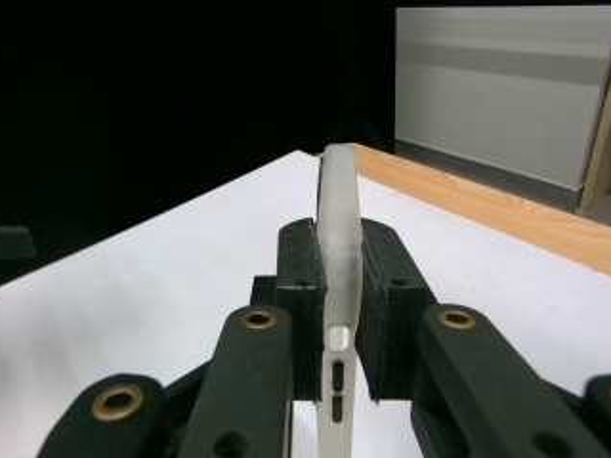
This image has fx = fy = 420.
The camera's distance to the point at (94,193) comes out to 113.9 cm.
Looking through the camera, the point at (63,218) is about 111.5 cm away.
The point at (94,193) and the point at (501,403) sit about 125.3 cm from each other.
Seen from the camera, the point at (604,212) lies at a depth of 135.7 cm.
